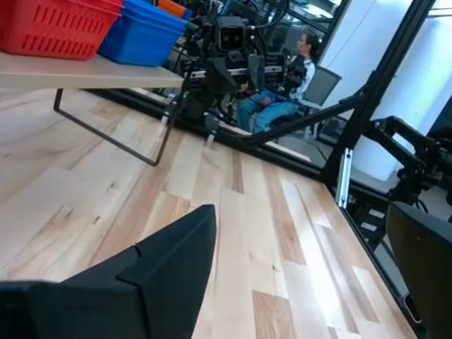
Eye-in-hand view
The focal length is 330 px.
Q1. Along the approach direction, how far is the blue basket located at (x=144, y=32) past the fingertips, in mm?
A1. 338 millimeters

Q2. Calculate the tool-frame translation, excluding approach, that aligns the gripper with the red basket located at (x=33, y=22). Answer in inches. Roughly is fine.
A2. 8 inches to the left, 3 inches up

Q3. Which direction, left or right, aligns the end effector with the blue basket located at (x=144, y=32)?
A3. left

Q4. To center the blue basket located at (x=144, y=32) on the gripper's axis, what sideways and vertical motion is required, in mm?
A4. 170 millimeters to the left, 70 millimeters up

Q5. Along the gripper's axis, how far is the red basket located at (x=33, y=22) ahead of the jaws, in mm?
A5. 189 millimeters

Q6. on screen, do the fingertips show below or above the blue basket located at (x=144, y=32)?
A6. below

